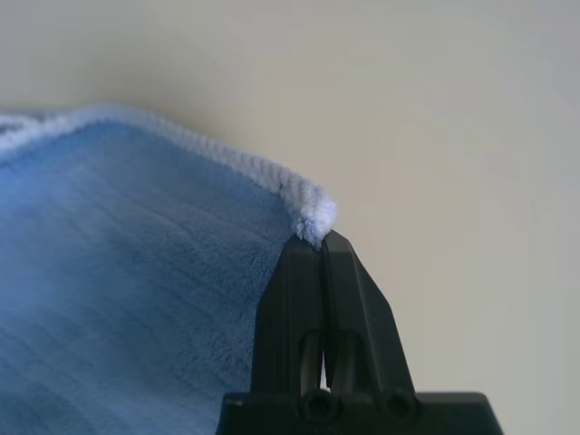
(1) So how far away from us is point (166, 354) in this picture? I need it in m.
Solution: roughly 0.152 m
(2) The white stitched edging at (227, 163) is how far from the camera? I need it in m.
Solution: roughly 0.167 m
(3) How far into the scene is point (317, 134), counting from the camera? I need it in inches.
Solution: roughly 9.2 in
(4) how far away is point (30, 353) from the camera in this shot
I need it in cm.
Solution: roughly 15.3 cm
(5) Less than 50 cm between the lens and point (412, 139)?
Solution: yep
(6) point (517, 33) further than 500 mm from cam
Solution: nope
